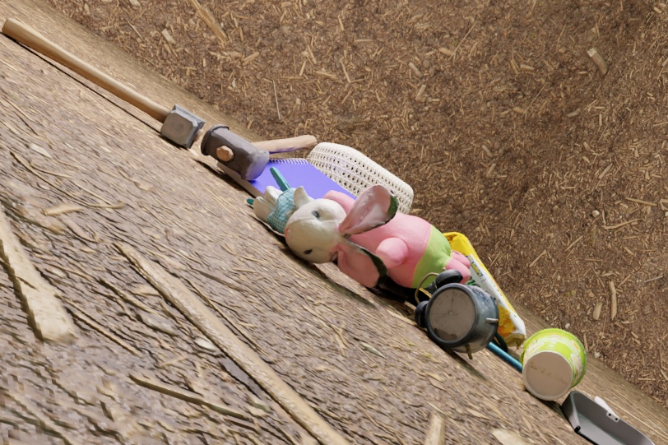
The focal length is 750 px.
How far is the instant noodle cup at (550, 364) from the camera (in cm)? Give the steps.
Opposite edges: (553, 328), (553, 400)
Physical size ≈ 10.5 cm
Size in the image = 400 - 328 = 72 px
Depth = focal length · physical size / size in the image = 750 · 10.5 / 72 = 109.4 cm
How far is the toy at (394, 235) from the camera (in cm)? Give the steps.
Opposite edges: (338, 262), (469, 262)
Physical size ≈ 18.6 cm
Size in the image = 469 - 338 = 131 px
Depth = focal length · physical size / size in the image = 750 · 18.6 / 131 = 106.5 cm
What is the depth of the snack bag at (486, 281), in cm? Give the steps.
Opposite edges: (456, 231), (520, 345)
Physical size ≈ 23.4 cm
Size in the image = √((520 - 456)² + (345 - 231)²) = 131 px
Depth = focal length · physical size / size in the image = 750 · 23.4 / 131 = 134.0 cm
